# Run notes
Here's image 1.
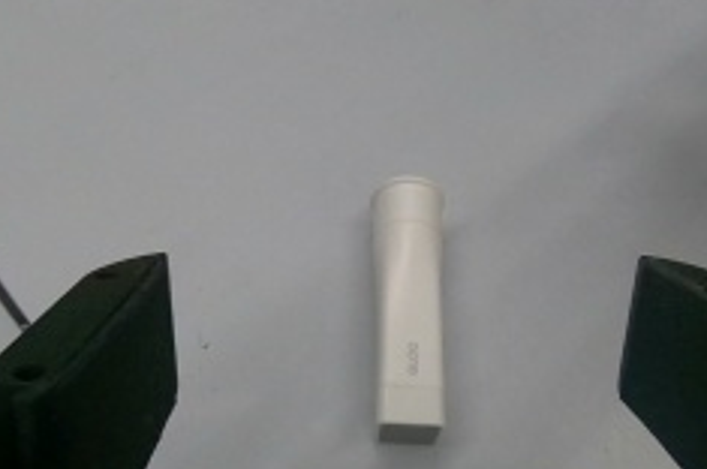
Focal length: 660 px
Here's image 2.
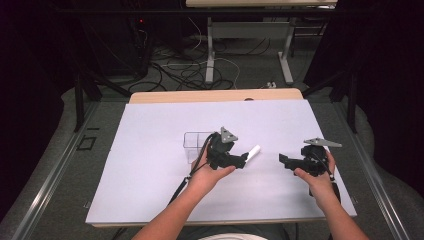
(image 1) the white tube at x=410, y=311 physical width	2.0 cm
